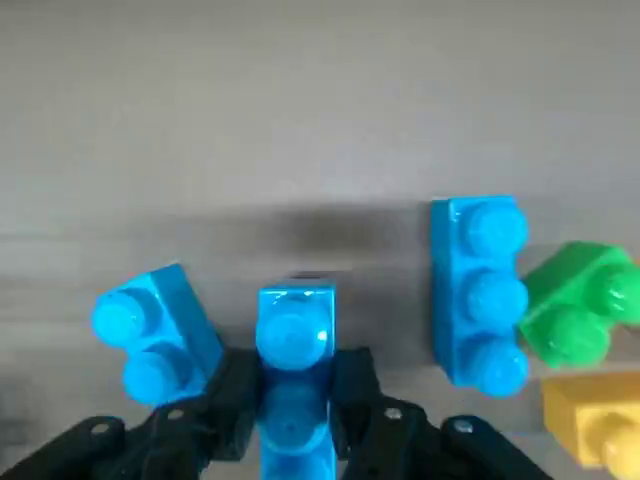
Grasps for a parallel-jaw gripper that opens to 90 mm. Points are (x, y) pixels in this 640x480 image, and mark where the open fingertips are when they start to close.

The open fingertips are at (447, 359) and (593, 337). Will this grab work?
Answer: No

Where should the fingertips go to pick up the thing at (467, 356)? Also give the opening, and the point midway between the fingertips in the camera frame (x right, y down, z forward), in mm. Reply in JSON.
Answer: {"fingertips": [[399, 291], [546, 267]], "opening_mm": 77, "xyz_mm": [78, 18, 201]}

